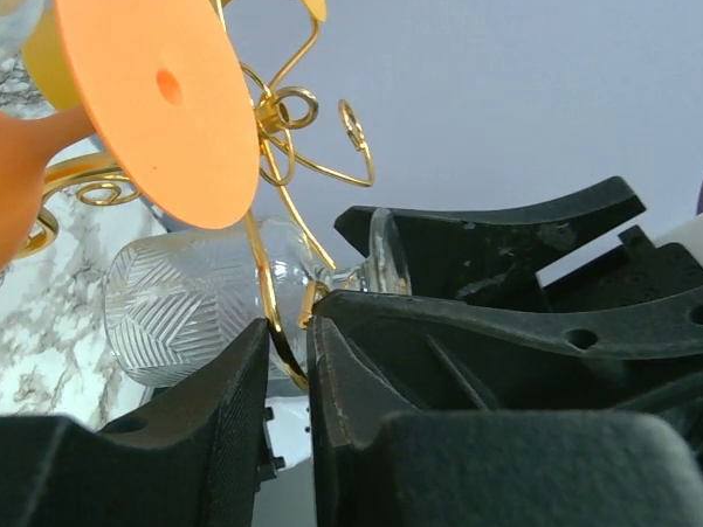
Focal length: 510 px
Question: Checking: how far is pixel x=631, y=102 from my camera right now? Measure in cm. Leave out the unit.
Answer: 57.0

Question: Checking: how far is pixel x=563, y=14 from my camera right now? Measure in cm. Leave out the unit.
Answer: 51.1

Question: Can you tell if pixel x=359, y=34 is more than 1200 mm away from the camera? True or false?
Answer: false

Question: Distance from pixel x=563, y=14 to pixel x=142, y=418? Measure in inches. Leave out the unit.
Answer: 22.3

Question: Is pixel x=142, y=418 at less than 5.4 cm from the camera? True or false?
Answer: false

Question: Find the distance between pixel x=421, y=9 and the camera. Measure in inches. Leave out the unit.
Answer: 20.1

